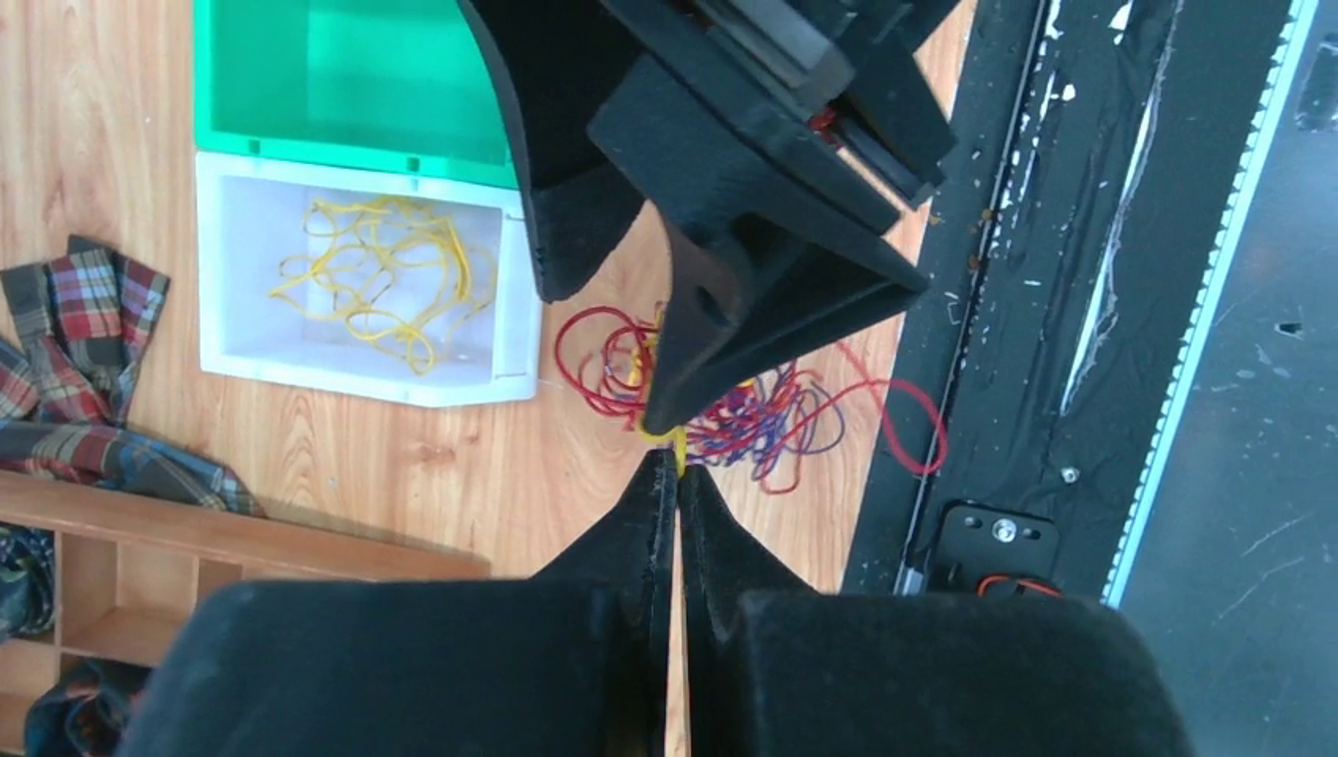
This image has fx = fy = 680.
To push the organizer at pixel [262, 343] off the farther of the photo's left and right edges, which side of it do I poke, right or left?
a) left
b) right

a

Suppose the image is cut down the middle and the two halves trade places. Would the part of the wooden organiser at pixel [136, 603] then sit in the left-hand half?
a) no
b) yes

a

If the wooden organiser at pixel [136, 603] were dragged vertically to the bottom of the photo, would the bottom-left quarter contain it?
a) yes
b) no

a

